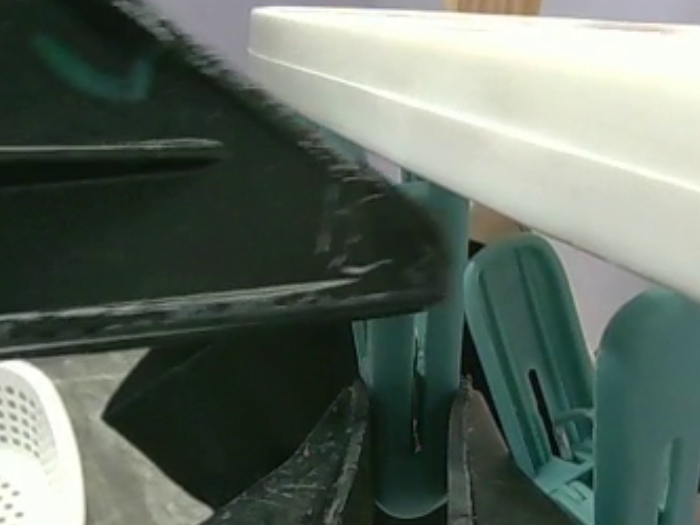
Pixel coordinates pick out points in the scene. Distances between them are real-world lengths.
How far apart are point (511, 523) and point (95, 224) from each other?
67 millimetres

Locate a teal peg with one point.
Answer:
(424, 321)

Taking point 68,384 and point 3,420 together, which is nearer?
point 3,420

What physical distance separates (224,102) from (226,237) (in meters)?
0.02

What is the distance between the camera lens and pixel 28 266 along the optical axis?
114 mm

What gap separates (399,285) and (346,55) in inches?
1.64

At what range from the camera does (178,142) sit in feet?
0.38

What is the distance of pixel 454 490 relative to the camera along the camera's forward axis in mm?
96

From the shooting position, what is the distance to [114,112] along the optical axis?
4.56 inches

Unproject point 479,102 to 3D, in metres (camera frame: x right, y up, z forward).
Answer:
(0.016, 0.019, 0.099)

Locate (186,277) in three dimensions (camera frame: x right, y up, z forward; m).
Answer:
(-0.021, -0.002, 0.113)

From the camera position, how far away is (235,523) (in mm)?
87

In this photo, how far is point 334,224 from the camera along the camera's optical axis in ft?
0.37

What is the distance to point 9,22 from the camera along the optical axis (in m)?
0.12

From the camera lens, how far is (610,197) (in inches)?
3.15

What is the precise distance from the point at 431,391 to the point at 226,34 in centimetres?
61.1

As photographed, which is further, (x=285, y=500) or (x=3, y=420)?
(x=3, y=420)

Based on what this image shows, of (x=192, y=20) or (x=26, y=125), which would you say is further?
(x=192, y=20)
